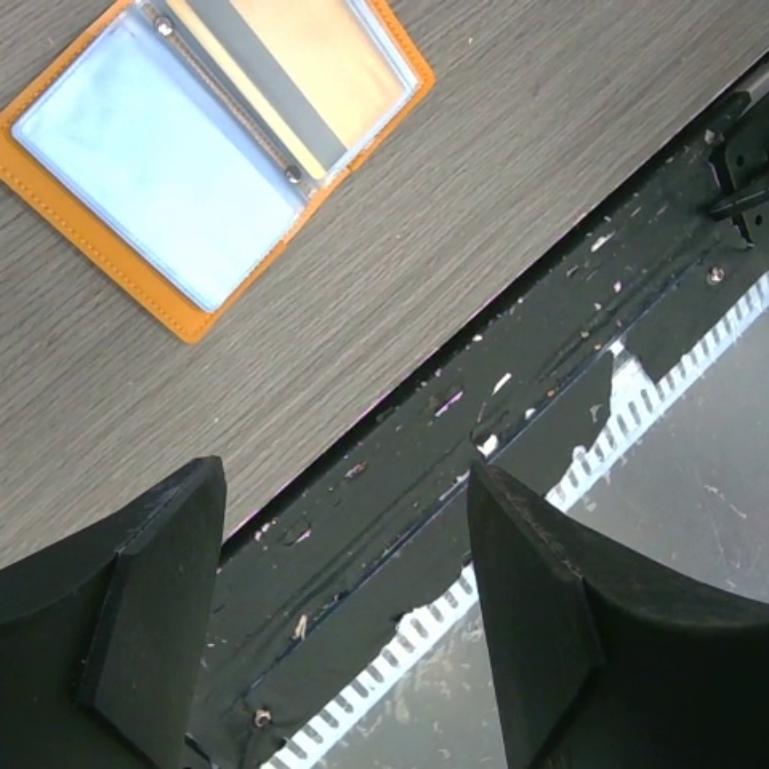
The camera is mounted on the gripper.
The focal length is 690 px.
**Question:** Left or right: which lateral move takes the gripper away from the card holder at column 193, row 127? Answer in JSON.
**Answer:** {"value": "right"}

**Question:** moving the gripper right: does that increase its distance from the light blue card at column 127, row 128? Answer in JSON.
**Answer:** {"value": true}

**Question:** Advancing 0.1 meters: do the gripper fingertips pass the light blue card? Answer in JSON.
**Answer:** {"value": false}

